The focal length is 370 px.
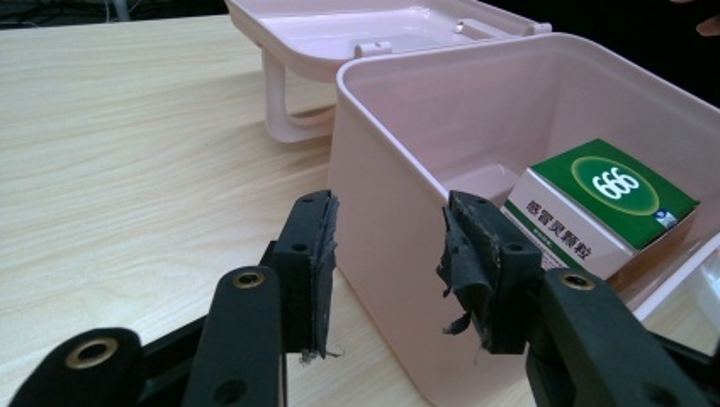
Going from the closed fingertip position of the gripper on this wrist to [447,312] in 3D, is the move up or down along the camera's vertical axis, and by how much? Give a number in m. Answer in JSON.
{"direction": "down", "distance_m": 0.040}

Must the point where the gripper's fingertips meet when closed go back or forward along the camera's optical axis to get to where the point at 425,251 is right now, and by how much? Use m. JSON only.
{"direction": "forward", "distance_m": 0.042}

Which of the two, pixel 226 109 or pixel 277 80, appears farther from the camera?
pixel 226 109

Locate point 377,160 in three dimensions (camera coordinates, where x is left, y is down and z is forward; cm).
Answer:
(-0.8, -1.9, 16.4)

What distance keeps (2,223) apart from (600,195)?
0.37 m

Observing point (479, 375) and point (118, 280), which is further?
point (118, 280)

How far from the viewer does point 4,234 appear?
0.746 feet

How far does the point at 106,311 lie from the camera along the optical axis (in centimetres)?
20.8

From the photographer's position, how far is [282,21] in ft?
1.01

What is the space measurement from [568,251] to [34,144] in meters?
0.39

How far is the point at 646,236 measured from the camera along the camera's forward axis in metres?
0.20

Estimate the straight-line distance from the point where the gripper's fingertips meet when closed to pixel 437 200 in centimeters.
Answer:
2.9

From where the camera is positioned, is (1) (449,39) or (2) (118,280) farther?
(1) (449,39)

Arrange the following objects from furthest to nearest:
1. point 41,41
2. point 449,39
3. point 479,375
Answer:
point 41,41
point 449,39
point 479,375

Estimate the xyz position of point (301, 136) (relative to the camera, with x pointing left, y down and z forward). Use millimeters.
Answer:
(48, -55, 304)

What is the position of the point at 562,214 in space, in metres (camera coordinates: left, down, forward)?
(-0.123, 0.007, 0.224)

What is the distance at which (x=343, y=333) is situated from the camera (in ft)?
0.73

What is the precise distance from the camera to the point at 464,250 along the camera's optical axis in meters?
0.09

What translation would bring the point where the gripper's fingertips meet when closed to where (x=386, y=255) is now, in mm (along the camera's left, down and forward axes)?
(-4, 18, 72)

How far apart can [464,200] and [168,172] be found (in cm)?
25.6

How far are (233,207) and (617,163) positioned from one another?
271mm

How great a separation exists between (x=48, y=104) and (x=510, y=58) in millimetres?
375

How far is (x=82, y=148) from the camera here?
28.6 centimetres

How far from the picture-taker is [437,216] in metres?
0.14

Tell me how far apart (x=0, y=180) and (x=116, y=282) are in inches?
4.93

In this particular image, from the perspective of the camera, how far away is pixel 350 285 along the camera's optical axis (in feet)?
0.80

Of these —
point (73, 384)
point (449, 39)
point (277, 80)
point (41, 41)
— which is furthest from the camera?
point (41, 41)
